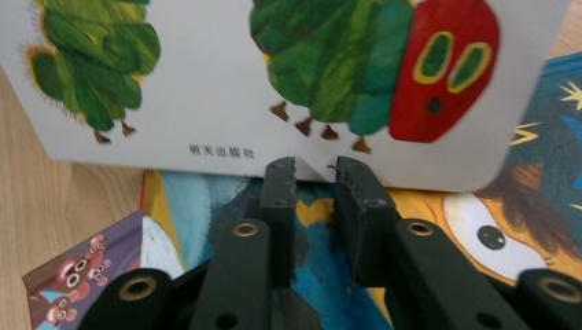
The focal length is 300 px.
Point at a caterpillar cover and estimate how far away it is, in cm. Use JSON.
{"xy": [206, 88], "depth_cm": 10.2}
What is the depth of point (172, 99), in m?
0.105
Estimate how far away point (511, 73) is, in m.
0.088
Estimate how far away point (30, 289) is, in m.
0.115
